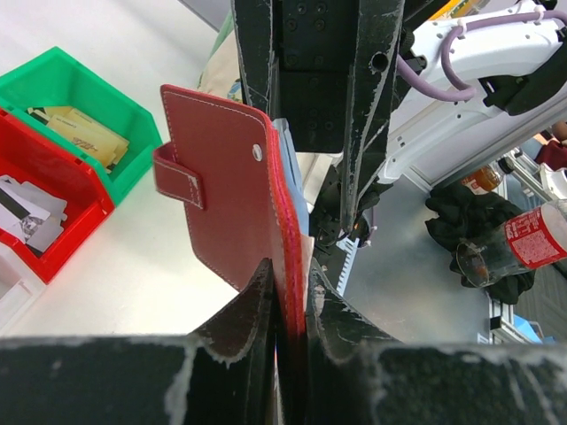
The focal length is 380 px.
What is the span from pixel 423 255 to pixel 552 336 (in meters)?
2.532

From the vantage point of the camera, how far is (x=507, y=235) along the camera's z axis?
0.737m

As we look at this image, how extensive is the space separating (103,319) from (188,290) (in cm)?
10.7

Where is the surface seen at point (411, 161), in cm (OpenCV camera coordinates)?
(19.8, -7.9, 58.7)

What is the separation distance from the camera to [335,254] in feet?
2.237

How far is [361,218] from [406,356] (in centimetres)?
74.2

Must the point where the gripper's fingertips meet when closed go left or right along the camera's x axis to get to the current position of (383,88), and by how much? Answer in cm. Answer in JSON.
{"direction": "right", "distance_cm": 4.7}

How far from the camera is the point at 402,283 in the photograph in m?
0.739

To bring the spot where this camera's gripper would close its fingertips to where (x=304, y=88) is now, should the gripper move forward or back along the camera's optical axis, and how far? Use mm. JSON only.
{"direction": "forward", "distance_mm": 64}

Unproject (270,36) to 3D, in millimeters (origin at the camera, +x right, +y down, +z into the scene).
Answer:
(-6, -85, 184)

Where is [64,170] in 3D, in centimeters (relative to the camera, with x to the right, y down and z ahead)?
(-25.2, -4.8, 44.4)

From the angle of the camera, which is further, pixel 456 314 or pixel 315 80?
pixel 456 314

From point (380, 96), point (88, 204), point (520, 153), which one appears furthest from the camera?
point (520, 153)

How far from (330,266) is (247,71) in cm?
50.9

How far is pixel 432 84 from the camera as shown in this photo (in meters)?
0.360

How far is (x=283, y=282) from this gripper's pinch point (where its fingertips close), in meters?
0.050

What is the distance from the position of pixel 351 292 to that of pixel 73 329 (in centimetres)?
42.0

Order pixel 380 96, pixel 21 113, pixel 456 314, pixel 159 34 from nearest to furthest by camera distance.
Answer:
pixel 380 96
pixel 21 113
pixel 159 34
pixel 456 314

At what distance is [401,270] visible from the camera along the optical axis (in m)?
0.756

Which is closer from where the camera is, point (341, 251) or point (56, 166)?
point (56, 166)

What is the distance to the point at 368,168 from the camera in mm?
211

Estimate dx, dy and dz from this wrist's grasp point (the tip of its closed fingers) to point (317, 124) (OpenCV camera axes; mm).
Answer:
(18, -71, 78)

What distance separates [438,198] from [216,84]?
2.060ft

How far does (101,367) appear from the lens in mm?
33

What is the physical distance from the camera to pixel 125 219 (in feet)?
1.676

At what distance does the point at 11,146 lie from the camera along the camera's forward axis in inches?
17.44

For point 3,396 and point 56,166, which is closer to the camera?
point 3,396
